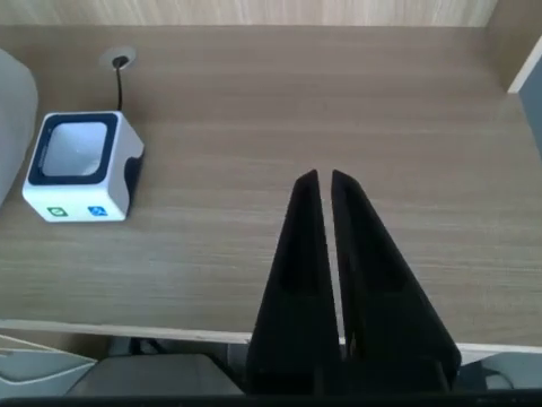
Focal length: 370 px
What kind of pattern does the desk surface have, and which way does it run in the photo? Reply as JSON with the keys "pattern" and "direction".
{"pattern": "wood grain", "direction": "horizontal"}
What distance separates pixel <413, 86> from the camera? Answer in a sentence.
From the lens, pixel <413, 86> is about 520 mm away.
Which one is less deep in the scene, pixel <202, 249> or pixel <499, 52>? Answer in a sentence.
Between pixel <499, 52> and pixel <202, 249>, the nearer to the camera turns out to be pixel <202, 249>.
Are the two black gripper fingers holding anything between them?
No, nothing.
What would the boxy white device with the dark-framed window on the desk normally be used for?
It looks like a code scanner, normally used to read payment codes or barcodes held up to its window.
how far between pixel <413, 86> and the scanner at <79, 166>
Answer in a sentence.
As the crow flies, pixel <413, 86> to the scanner at <79, 166> is 446 mm.
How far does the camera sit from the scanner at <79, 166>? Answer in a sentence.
The scanner at <79, 166> is at a depth of 410 mm.
